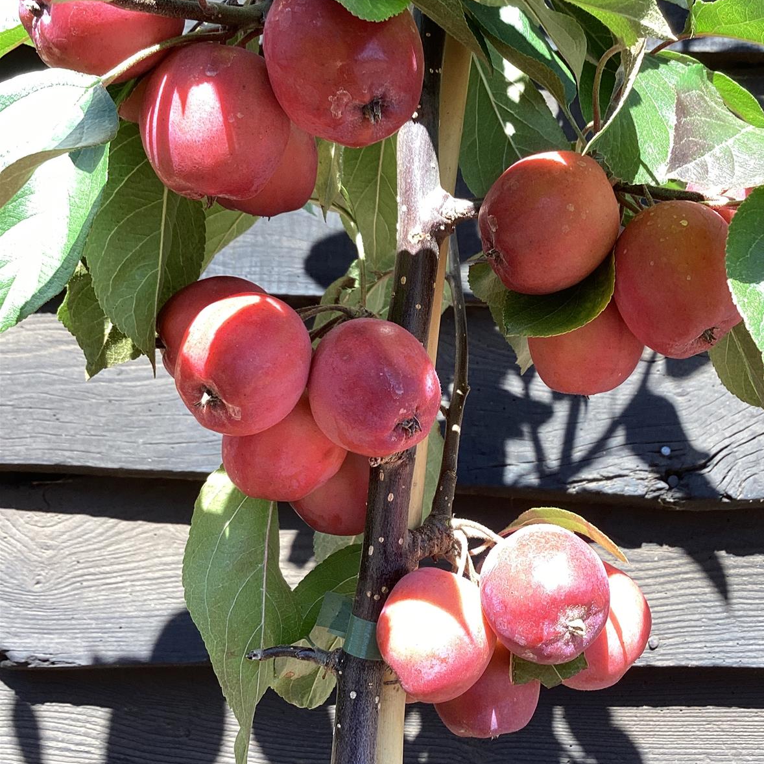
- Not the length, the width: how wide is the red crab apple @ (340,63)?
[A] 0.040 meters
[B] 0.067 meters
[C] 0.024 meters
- [A] 0.040 meters
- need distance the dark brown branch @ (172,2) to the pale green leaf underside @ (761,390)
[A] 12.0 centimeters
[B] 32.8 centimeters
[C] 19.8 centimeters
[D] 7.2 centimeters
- [C] 19.8 centimeters
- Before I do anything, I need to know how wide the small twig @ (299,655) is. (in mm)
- 3 millimeters
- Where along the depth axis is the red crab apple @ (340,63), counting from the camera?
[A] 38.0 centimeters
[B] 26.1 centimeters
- [B] 26.1 centimeters
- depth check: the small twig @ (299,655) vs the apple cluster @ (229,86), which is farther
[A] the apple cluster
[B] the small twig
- [B] the small twig
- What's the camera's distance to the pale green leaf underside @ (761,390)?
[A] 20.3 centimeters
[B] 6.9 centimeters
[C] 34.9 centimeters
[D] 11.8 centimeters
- [C] 34.9 centimeters
